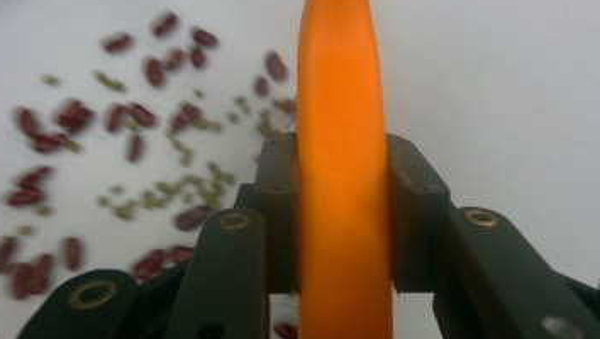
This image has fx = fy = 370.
Estimate the distance that separates point column 568, row 263 and point column 488, row 7. Use meters. -> Approx. 0.154 m.
Give the depth of point column 488, row 7 relative to the camera. Use meters. -> Approx. 0.222 m.
nearer the camera? point column 380, row 224 or point column 533, row 36 -> Point column 380, row 224.
From where this photo was taken, how far away is point column 156, row 31 (meters)? -> Approx. 0.198 m.
Does point column 568, row 263 sit beyond the 0.4 m mark from the camera? (yes/no) -> No.
